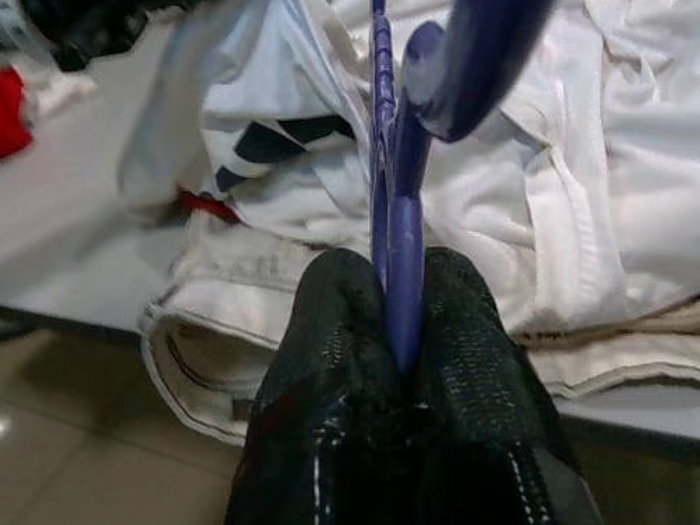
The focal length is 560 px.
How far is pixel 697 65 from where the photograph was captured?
252mm

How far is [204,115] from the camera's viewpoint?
290mm

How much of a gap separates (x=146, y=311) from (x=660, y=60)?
26.6cm

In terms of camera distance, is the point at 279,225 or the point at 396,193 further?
the point at 279,225

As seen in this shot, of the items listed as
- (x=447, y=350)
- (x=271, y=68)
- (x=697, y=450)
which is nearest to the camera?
(x=447, y=350)

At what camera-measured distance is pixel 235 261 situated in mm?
290

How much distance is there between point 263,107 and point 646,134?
175 millimetres

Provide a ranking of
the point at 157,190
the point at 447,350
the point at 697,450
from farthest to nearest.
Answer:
the point at 157,190 → the point at 697,450 → the point at 447,350

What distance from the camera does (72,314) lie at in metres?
0.334

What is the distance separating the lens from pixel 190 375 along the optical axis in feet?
0.832

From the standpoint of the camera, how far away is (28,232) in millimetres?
438

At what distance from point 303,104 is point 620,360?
0.177 meters

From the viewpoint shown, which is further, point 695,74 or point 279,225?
point 279,225

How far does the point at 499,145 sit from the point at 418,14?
0.138m

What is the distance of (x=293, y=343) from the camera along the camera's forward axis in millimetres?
69

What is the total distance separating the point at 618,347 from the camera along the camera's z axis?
23.3cm

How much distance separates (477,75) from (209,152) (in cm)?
27.6

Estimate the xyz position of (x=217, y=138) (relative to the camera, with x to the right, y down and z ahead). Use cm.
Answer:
(-7.2, -6.7, 29.9)

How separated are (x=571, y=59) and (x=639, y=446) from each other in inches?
7.13

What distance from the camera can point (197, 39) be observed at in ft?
0.905

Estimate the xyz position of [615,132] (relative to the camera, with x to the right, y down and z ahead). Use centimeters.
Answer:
(11.8, -5.8, 24.9)

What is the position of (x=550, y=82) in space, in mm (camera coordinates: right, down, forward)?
(96, -86, 265)

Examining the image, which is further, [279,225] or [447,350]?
[279,225]
